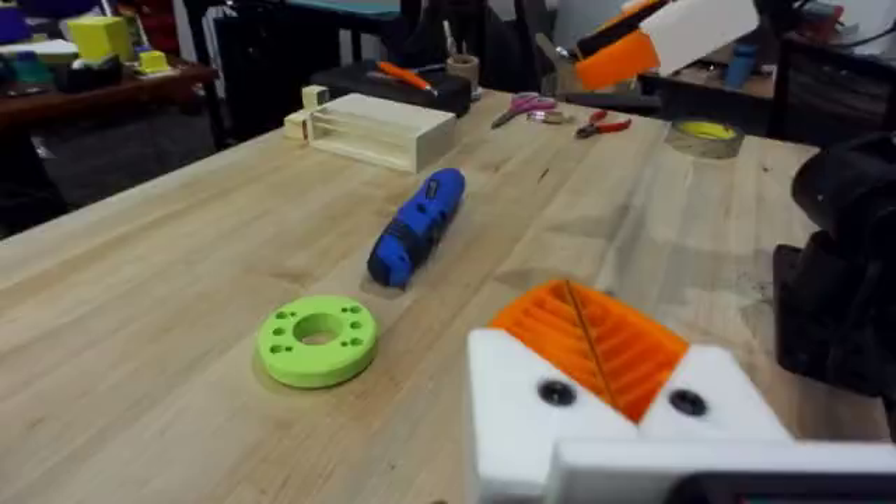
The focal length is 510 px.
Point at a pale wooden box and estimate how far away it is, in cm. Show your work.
Location: (396, 135)
Edges: (310, 117), (451, 147)
Size in pixels = √((451 - 310)² + (147 - 117)²) = 144 px
Physical size ≈ 21.0 cm
Depth = focal length × physical size / size in pixels = 510 × 21.0 / 144 = 74.4 cm
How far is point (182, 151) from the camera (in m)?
2.934
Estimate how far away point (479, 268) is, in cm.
50.1
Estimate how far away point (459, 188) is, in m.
0.576
